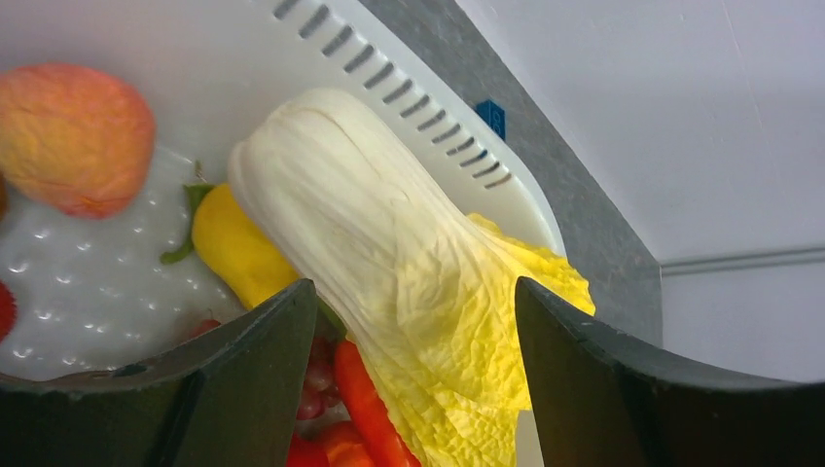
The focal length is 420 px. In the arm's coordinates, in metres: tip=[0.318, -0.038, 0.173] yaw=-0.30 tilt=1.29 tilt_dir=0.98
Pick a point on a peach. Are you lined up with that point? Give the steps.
Peach: at (76, 114)
Spot straight below the gripper: (356, 297)
Error right in the picture ≈ -0.098 m
Error up in the picture ≈ 0.073 m
Picture right, in the arm's axes = (cos(yaw), sin(yaw)) = (cos(-0.30), sin(-0.30)) = (0.955, -0.296)
Picture up, in the arm's axes = (-sin(yaw), cos(yaw)) = (0.296, 0.955)
Move = error right × picture right + error up × picture up = -0.098 × (0.955, -0.296) + 0.073 × (0.296, 0.955) = (-0.072, 0.099) m
Target = tip + move = (0.318, -0.038) + (-0.072, 0.099) = (0.246, 0.061) m
Distance to move = √((-0.072)² + 0.099²) = 0.122 m
Lined up (within 0.02 m)? 0.122 ≥ 0.02, so no
